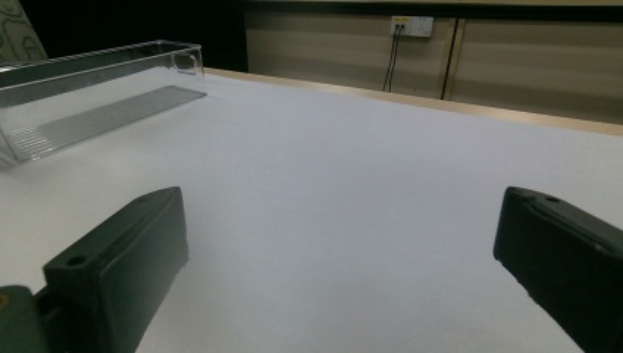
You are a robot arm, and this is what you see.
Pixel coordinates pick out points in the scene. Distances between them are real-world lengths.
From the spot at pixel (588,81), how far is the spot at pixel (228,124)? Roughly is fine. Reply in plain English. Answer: Estimated: 1465 mm.
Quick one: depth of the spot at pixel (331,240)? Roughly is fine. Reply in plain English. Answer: Close to 221 mm.
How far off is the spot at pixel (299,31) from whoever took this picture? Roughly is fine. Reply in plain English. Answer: Depth: 1603 mm.
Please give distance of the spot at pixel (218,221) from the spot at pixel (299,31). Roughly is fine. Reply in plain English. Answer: The distance is about 1563 mm.
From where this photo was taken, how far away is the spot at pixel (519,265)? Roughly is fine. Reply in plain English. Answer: I'd say 85 mm.
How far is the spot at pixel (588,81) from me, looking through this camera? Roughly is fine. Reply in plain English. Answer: Maybe 1220 mm.
